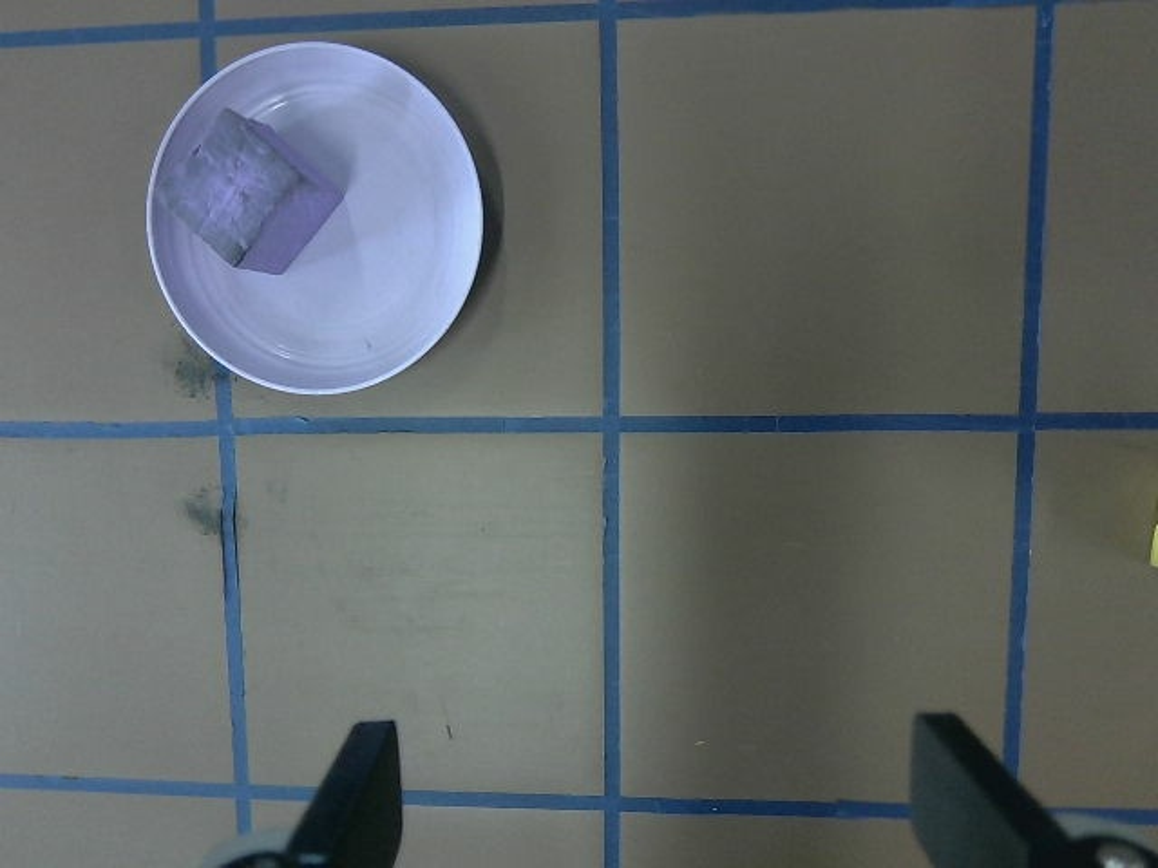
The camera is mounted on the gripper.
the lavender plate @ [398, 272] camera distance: 19.7in
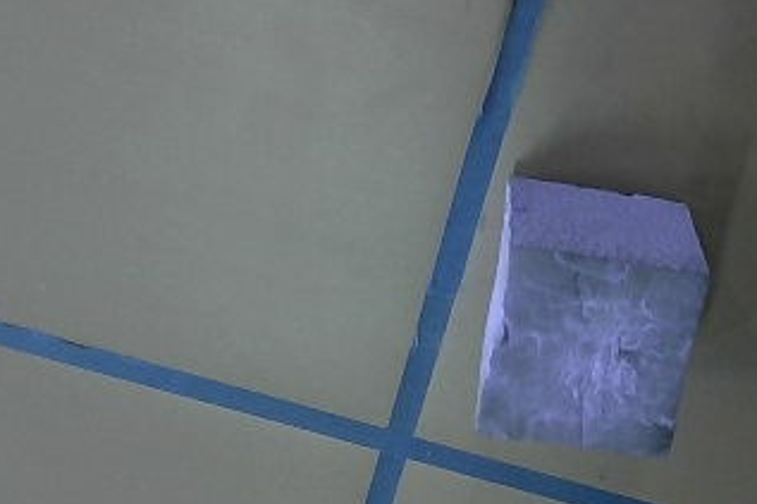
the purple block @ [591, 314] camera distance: 12.3in
